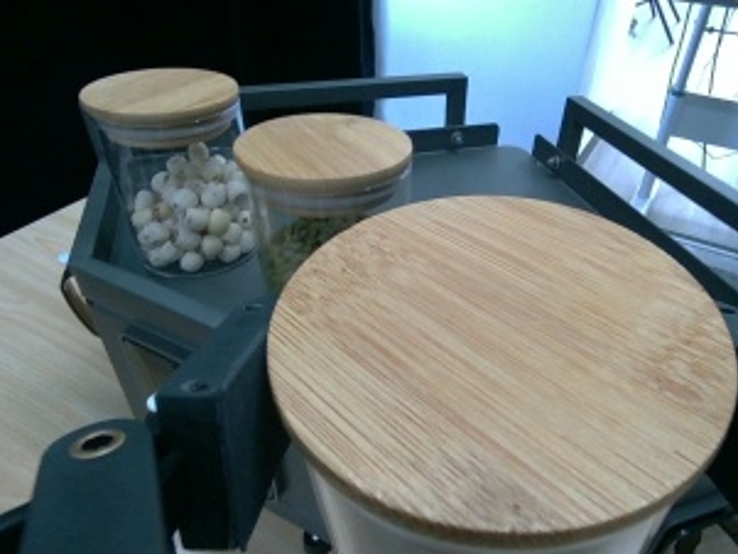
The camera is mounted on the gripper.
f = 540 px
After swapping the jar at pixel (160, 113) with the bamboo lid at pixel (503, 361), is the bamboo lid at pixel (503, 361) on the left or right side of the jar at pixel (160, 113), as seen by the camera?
left

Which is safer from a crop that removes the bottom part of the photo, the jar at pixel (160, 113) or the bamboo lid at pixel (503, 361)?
the jar

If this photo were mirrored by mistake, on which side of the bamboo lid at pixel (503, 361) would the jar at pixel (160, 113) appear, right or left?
right

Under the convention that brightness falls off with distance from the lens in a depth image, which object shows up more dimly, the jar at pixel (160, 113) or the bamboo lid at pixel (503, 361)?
the jar

